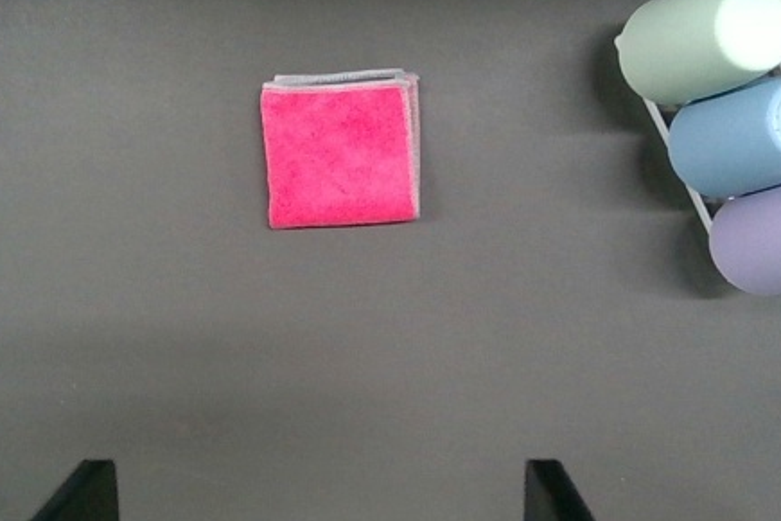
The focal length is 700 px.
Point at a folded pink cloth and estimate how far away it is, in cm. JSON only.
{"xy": [342, 153], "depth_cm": 55.5}
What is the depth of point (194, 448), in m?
0.608
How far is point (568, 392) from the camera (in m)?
0.587
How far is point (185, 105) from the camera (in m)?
0.572
